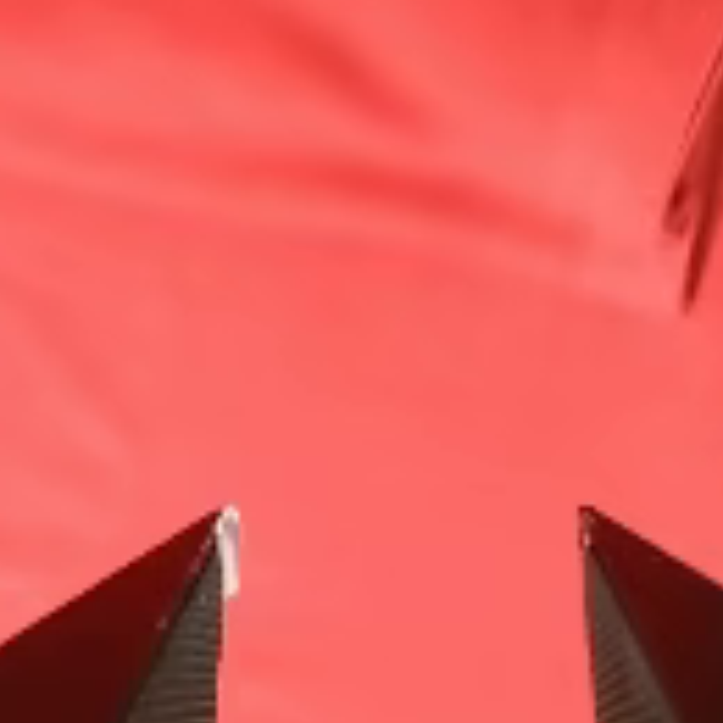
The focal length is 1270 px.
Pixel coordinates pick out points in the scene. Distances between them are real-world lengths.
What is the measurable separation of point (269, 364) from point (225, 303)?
1.9cm

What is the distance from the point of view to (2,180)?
31.4 centimetres

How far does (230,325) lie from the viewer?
1.032 ft

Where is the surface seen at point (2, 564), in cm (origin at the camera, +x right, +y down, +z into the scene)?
(-10.4, 5.9, 36.7)

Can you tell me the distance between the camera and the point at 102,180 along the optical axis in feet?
1.006

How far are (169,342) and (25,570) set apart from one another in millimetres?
92

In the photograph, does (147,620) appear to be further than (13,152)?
No

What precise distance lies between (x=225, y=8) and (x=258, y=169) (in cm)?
3.7

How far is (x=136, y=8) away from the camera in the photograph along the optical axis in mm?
287

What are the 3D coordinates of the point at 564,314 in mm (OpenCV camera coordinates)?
(46, -11, 291)

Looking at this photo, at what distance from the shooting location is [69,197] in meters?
0.311

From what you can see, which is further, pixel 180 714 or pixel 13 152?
pixel 13 152

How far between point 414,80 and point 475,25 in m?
0.018

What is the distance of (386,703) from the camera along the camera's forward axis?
35.0 cm

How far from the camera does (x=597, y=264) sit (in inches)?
11.19

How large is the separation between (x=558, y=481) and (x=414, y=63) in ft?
0.346

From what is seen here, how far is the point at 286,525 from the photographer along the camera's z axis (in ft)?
1.099

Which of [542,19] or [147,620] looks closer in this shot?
[147,620]

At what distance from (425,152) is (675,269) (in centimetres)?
6.1

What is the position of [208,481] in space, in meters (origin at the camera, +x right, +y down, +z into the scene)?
(-0.040, 0.032, 0.336)

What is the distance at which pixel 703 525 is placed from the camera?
0.995ft
